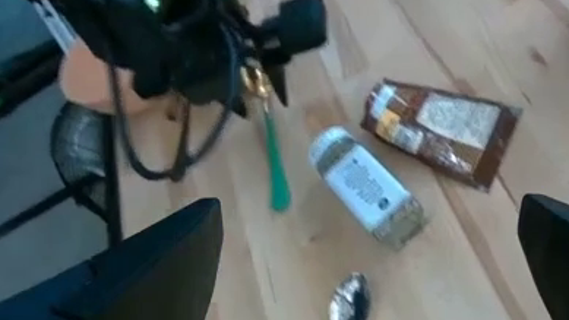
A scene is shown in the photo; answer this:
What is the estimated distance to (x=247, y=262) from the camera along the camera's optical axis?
44.2 centimetres

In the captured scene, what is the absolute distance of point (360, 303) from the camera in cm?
35.7

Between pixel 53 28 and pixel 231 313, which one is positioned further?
pixel 53 28

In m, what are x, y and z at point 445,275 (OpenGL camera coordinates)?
(0.122, -0.087, -0.351)

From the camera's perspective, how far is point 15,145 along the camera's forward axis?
237.2 centimetres

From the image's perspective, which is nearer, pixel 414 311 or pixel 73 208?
pixel 414 311

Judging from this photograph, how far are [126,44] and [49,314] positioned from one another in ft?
0.95

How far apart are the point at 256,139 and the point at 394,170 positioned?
15.7 centimetres

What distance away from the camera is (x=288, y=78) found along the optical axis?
0.52 meters

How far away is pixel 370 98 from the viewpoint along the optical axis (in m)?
0.40

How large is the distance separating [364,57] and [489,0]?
13.2cm

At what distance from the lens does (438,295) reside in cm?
34.8

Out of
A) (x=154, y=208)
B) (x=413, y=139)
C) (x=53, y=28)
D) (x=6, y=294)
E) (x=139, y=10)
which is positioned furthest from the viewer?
(x=6, y=294)

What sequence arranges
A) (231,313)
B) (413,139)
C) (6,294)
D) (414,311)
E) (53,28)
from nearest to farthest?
(414,311)
(413,139)
(231,313)
(53,28)
(6,294)

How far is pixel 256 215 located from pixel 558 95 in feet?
0.94

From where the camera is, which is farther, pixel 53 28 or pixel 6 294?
pixel 6 294

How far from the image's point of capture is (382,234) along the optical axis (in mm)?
349

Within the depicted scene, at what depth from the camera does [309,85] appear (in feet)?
1.63

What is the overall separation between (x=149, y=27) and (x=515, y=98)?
29.0 cm

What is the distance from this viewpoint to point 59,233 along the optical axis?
1.92m

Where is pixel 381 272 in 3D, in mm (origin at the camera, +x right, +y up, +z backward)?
(78, -89, -377)

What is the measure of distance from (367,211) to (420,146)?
0.251 ft

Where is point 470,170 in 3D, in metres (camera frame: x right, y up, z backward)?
(0.150, -0.008, -0.371)
